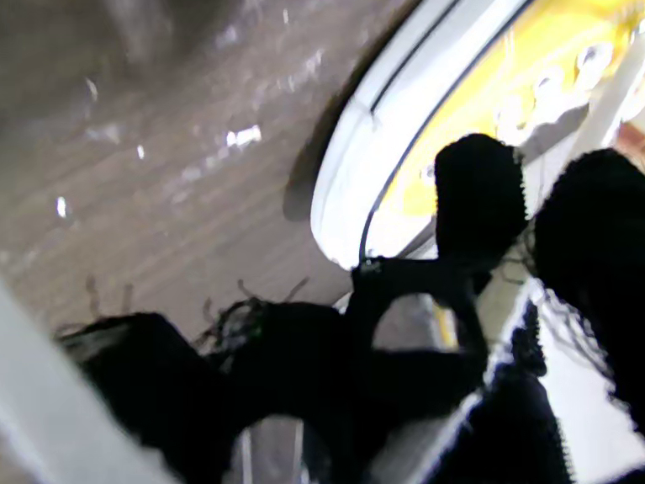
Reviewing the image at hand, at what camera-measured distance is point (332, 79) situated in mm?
182

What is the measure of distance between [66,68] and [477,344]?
112 mm

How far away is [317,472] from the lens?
0.181ft

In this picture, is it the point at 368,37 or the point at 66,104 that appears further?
the point at 368,37

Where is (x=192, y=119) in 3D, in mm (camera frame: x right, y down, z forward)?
(-42, -40, 152)

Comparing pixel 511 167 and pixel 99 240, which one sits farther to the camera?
pixel 99 240

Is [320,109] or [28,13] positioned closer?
[28,13]

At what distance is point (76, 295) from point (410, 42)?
0.542 feet

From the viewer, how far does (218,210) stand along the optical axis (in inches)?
7.97

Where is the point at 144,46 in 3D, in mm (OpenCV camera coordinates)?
(-46, -51, 121)

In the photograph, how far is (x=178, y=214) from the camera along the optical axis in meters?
0.186

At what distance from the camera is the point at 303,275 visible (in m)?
0.347

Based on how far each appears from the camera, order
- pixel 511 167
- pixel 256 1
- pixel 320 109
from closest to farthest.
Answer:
pixel 511 167
pixel 256 1
pixel 320 109

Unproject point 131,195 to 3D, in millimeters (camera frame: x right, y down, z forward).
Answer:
(-65, -16, 160)

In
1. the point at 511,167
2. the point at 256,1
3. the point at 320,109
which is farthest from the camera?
the point at 320,109

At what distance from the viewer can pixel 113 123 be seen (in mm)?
133

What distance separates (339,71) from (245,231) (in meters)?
0.092

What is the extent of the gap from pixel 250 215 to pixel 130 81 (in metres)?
0.104

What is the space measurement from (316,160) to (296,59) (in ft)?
0.221

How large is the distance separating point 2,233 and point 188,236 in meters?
0.074

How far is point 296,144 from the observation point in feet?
0.661

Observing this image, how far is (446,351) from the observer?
5.8cm

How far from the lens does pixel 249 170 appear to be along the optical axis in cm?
19.4
